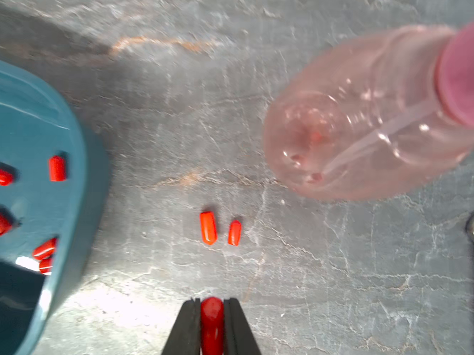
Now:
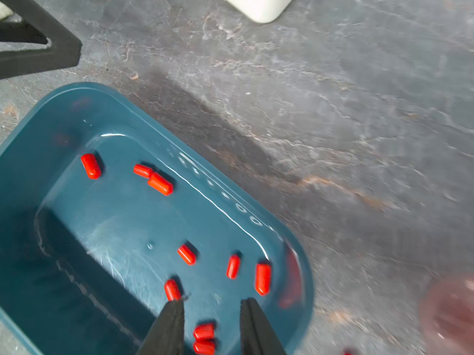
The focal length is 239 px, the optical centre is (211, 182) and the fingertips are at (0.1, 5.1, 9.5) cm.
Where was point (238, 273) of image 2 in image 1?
[67, 174]
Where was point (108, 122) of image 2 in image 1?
out of view
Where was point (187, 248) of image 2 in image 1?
out of view
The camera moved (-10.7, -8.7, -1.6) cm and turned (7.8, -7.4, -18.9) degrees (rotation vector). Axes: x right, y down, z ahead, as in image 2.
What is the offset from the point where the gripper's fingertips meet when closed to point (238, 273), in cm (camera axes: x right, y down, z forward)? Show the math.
In image 1: (67, 174)
Lens distortion: small
With the camera's turn undone = (67, 174) rotated by (-7.8, 7.4, 18.9) degrees = (111, 167)
Parallax in x = 111 − 238 = -127 px
Pixels from centre = 111 − 211 = -100 px
Depth = (focal length × move right − pixels from centre × move ahead) ÷ parallax = (239 × (-10.7) − (-100) × (-1.6)) ÷ (-127) = (-2557.3 − 160) ÷ (-127) = -2717.3 ÷ (-127) = 21.4 cm
Right of the camera ≈ 2.4 cm
Down from the camera ≈ 7.6 cm
Offset = (right, down, depth) − fingertips = (2.4, 7.6, 21.4) − (0.1, 5.1, 9.5) = (2.3, 2.5, 11.9) cm
Between the fingers? no
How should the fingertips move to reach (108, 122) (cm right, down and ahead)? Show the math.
In image 1: out of view, so can't triangulate
Estimated depth ≈ 22.7 cm
Right of the camera ≈ -9.7 cm
Down from the camera ≈ -5.3 cm
Offset = (right, down, depth) − fingertips = (-9.7, -5.3, 22.7) − (0.1, 5.1, 9.5) = (-9.8, -10.4, 13.2) cm
Between the fingers? no
